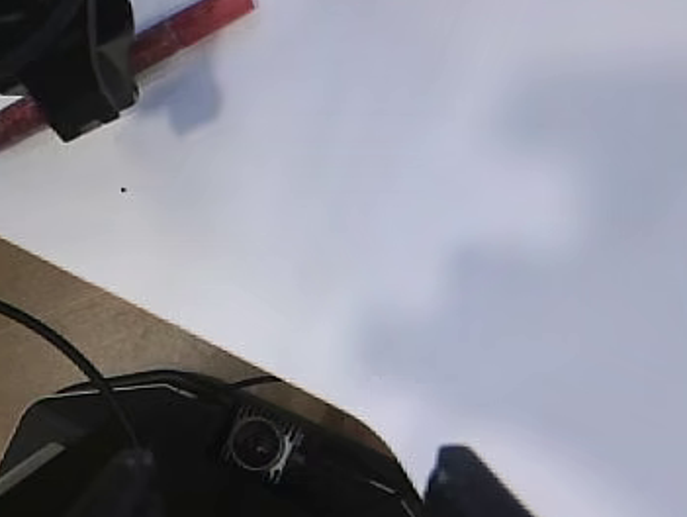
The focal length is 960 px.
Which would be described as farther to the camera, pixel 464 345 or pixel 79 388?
pixel 79 388

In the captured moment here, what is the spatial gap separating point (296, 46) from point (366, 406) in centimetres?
14.4

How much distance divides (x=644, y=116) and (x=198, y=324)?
0.181m

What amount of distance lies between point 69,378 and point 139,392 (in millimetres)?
182

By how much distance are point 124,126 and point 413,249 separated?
13.1cm

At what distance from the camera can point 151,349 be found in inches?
46.34

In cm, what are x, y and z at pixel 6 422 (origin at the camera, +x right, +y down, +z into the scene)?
(-42.9, 20.9, 120.6)

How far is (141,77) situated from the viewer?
39.4 centimetres

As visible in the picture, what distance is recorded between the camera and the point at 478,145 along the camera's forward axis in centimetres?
36.1

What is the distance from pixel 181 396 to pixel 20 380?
0.286m

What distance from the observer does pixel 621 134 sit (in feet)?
1.152

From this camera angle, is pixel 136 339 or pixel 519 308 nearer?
pixel 519 308

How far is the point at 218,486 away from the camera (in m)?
0.931

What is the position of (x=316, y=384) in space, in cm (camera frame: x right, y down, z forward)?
(-1.0, 4.7, 35.6)

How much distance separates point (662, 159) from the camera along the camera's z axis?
347 mm

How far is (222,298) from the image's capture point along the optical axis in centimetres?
36.9

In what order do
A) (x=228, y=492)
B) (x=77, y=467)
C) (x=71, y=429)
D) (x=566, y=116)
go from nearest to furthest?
(x=566, y=116) → (x=77, y=467) → (x=228, y=492) → (x=71, y=429)

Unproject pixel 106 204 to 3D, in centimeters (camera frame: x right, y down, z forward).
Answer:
(-9.6, -2.2, 38.6)

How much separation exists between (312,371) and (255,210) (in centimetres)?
6.7

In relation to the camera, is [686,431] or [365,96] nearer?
[686,431]

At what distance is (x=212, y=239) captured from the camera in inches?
14.75

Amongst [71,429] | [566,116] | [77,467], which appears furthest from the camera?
[71,429]

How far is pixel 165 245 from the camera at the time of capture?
378 millimetres
